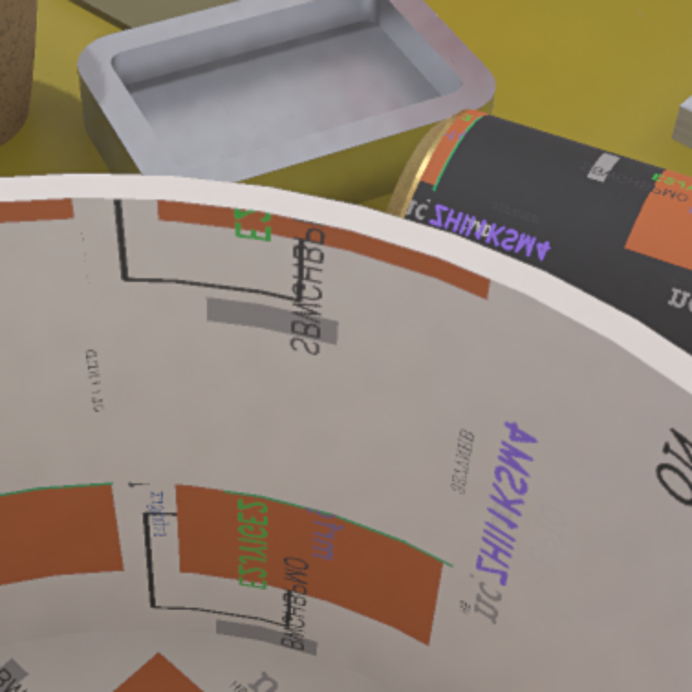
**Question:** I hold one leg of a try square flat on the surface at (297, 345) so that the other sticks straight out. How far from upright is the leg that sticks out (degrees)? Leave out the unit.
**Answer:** 90

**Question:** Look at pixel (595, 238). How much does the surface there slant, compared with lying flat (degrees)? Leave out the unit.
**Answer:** 28

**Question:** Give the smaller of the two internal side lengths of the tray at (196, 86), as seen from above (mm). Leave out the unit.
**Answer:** 49

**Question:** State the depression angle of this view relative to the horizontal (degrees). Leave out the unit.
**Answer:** 47

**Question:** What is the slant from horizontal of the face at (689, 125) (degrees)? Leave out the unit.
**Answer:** 90

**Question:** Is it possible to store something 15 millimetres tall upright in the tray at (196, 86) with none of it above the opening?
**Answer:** Nope

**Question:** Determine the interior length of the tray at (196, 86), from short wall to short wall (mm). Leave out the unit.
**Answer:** 76

